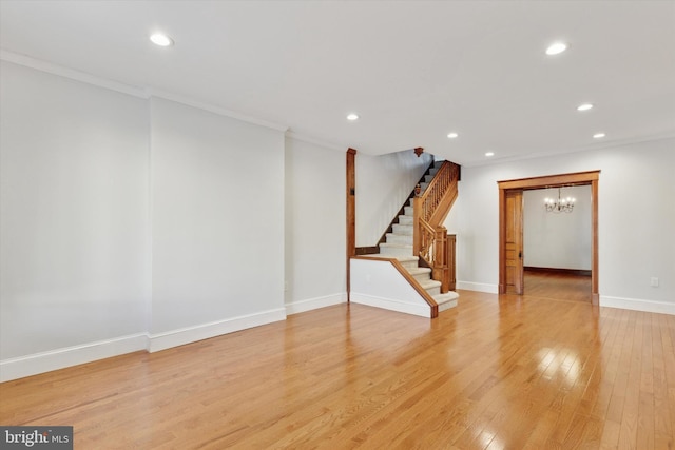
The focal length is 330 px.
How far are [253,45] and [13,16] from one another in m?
1.63

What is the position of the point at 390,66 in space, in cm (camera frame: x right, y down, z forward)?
(47, -140, 289)

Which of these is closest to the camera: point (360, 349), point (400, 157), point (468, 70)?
point (468, 70)

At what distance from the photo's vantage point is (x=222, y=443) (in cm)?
194

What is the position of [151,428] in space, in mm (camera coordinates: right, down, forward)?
(-1193, 1304, 2088)

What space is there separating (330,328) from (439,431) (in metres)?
2.29

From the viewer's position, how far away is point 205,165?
3.82 metres

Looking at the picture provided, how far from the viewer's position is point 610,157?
5.45m

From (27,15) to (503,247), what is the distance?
7.27 meters

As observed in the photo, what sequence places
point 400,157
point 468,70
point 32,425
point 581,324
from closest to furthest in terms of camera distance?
point 32,425 < point 468,70 < point 581,324 < point 400,157

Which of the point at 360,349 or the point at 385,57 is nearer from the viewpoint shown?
the point at 385,57

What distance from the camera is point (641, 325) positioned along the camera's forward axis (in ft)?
14.4

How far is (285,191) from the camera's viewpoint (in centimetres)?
492

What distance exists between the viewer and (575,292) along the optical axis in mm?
6703

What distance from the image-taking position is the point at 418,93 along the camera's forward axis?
344cm

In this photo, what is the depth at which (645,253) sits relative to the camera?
16.8ft

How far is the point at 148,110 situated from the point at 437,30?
299 cm

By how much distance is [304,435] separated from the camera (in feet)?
6.61

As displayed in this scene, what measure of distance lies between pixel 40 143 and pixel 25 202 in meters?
0.54

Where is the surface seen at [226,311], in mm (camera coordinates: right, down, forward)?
(-1370, 1065, 4012)

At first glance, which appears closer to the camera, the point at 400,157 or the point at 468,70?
the point at 468,70

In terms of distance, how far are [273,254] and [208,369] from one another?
1.80 meters

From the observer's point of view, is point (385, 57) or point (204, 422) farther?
point (385, 57)
